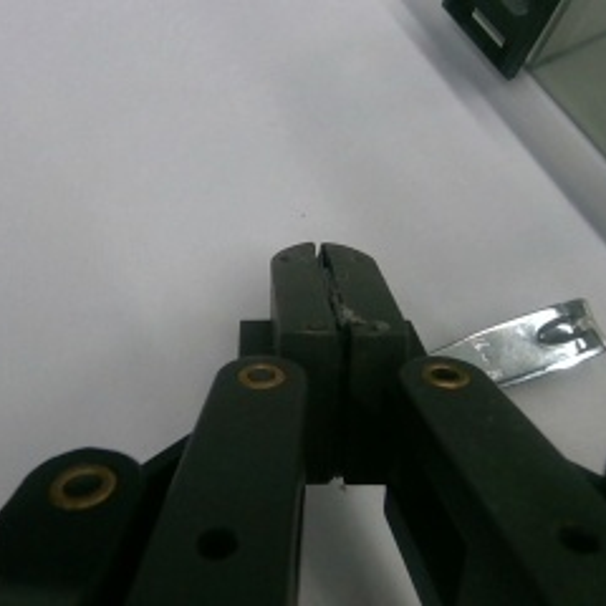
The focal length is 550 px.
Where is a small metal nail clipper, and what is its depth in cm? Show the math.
Position in the image: (534, 342)
Edges: (510, 322), (529, 379)
Apparent span = sqrt((529 - 510)^2 + (379 - 322)^2) = 60 px
Actual span: about 1.2 cm
Distance from the camera = focal length * actual span / apparent span = 550 * 1.2 / 60 = 11.0 cm
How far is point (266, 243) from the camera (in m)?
0.121
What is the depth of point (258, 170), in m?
0.128
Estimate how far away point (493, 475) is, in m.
0.055
